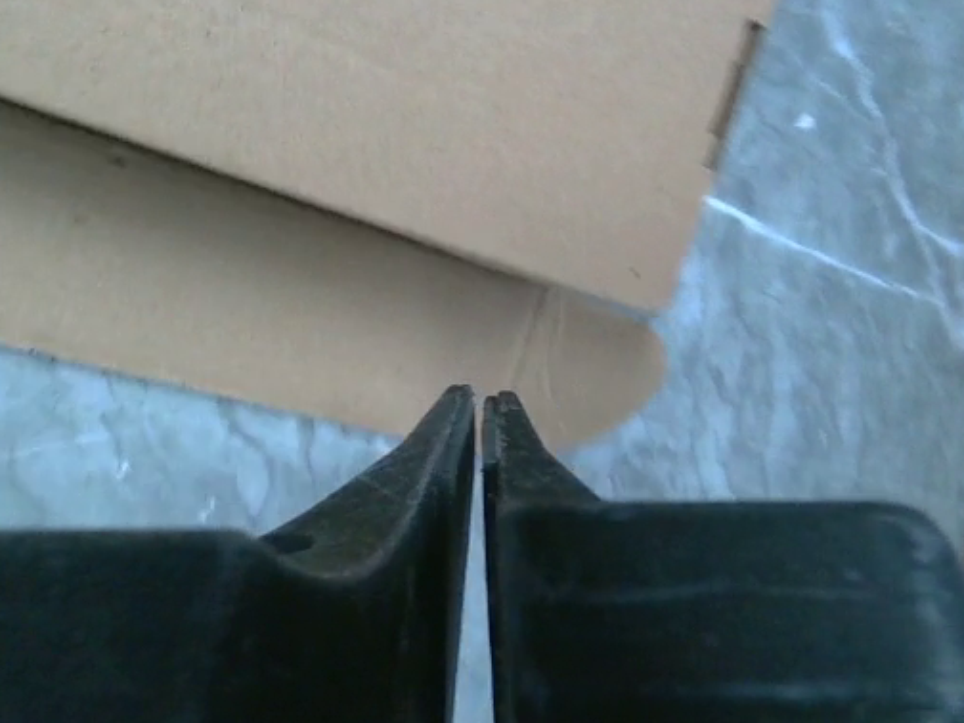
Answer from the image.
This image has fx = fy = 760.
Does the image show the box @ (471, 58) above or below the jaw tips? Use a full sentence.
The box @ (471, 58) appears above the jaw tips in the image.
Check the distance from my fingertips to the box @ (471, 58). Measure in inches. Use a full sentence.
The box @ (471, 58) is located 2.5 inches from the end effector's fingertips.
